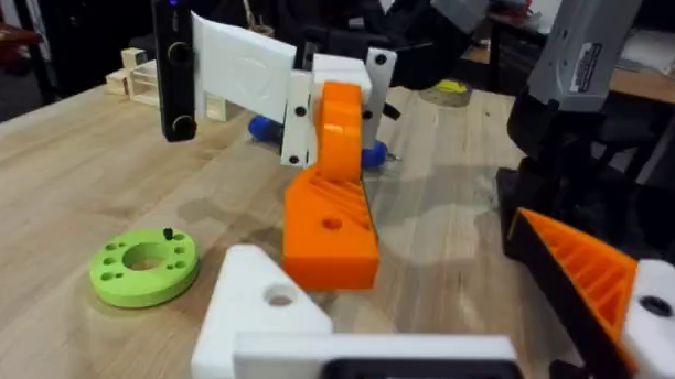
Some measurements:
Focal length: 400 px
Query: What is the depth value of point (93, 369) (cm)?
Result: Around 28.2 centimetres.
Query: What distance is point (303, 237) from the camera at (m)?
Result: Depth: 0.162 metres.
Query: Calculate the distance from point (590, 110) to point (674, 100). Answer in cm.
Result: Close to 124.9 centimetres.
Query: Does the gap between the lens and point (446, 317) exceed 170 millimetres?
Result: yes
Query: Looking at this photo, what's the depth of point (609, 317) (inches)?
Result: About 5.6 inches from the camera.
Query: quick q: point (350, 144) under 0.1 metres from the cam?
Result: no
